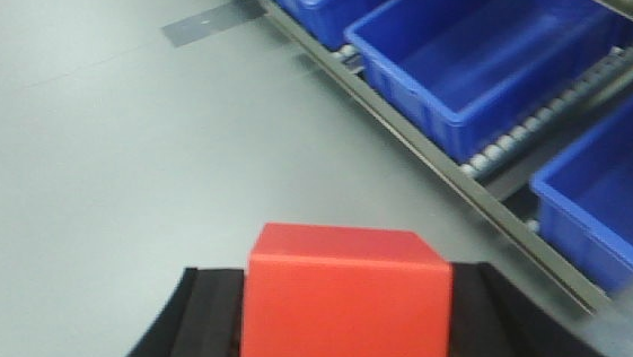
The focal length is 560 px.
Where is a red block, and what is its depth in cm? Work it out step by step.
Pixel: (348, 306)
Endpoints: (242, 331), (447, 343)
Size in pixels = sqrt((447 - 242)^2 + (343 - 331)^2) = 205 px
True size ≈ 3.5 cm
Distance = focal length * true size / size in pixels = 560 * 3.5 / 205 = 9.6 cm
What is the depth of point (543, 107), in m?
1.10
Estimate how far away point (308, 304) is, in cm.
9.4
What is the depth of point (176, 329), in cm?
9.3
